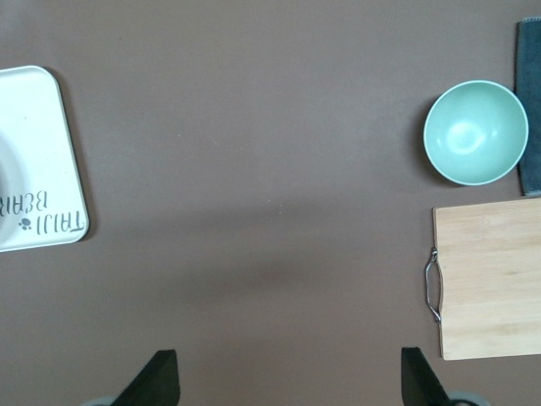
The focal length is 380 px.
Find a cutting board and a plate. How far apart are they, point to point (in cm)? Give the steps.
Cutting board: at (525, 280), depth ~ 55.3 cm
Plate: at (42, 202), depth ~ 58.4 cm
Offset in the image plane ~ 74.3 cm
Depth offset = 58.4 - 55.3 = 3.1 cm
Distance = sqrt(offset in the image plane**2 + depth offset**2) = sqrt(74.3**2 + 3.1**2) = 74.4 cm
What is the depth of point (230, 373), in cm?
61.1
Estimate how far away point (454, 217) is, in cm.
54.6
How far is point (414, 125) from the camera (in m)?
0.541
